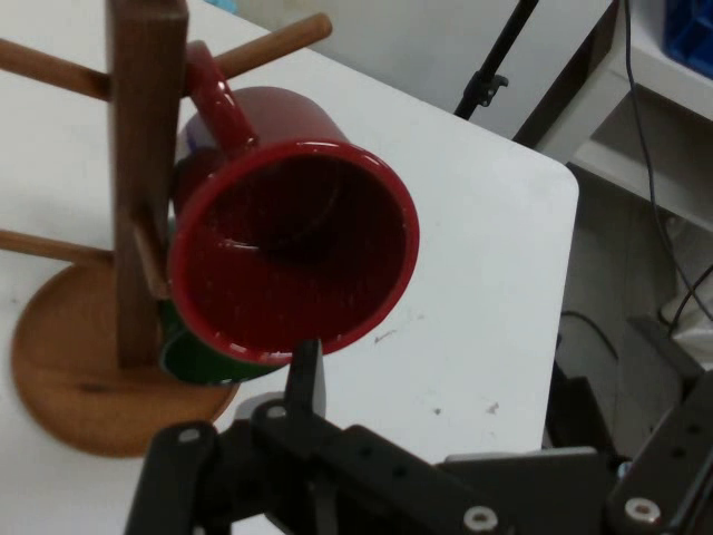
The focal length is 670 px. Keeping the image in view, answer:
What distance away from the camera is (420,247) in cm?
58.8

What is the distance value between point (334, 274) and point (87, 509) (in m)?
0.232

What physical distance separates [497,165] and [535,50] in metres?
0.477

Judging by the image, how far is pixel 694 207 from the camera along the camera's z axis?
48.25 inches

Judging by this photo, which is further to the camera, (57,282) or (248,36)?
(248,36)

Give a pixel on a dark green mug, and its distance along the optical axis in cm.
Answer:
(206,361), 41.8 cm

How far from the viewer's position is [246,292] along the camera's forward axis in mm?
316

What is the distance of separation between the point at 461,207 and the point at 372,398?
0.212 metres

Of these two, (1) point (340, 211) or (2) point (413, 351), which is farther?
(2) point (413, 351)

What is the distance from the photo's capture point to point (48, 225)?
0.498 meters

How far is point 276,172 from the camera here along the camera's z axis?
0.328 meters

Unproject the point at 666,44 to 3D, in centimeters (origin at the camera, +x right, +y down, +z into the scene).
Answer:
(46.0, -33.1, 101.1)

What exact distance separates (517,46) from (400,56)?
209mm

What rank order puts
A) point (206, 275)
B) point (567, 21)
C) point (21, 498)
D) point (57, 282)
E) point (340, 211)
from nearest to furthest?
point (206, 275) → point (340, 211) → point (21, 498) → point (57, 282) → point (567, 21)

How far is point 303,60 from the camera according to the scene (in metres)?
0.666

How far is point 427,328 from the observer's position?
21.57 inches

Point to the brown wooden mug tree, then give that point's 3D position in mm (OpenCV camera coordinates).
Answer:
(145, 167), at (-84, -39, 269)

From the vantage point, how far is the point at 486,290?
22.98 inches

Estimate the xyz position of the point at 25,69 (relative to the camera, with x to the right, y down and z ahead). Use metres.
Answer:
(-0.105, -0.063, 0.216)
